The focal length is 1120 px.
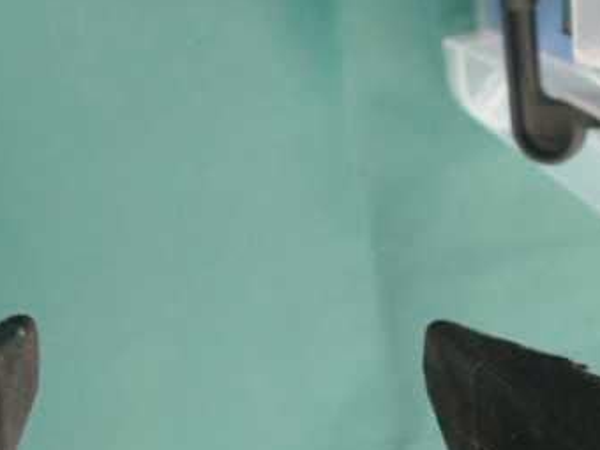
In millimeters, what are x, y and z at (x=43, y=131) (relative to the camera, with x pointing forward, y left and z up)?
(409, 94, 34)

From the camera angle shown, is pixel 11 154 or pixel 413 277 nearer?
pixel 11 154

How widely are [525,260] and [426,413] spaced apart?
7.8 centimetres

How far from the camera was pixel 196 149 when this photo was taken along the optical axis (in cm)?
42.4

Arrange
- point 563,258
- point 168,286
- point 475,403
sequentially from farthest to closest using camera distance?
point 563,258, point 168,286, point 475,403

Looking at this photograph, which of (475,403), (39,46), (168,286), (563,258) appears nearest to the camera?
(475,403)

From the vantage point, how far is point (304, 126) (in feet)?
1.411

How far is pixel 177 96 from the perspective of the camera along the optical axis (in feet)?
1.364

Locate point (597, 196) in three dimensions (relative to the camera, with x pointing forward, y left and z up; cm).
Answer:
(33.1, -8.5, 0.8)

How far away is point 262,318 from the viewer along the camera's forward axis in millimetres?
452

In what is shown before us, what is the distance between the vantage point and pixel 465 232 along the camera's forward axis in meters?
0.460

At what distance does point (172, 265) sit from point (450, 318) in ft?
0.394

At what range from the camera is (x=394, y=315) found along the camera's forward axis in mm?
465

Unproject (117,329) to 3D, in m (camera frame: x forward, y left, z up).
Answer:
(0.440, 0.072, -0.041)

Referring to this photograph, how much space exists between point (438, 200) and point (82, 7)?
0.517 ft

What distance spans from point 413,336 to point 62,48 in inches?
7.27

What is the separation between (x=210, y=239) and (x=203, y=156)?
33 mm

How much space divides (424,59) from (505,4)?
0.106 metres

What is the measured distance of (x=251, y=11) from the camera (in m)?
0.412

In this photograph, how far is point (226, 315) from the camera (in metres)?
0.448

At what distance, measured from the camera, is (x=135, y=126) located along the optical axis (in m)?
0.416

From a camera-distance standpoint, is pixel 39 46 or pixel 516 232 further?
pixel 516 232
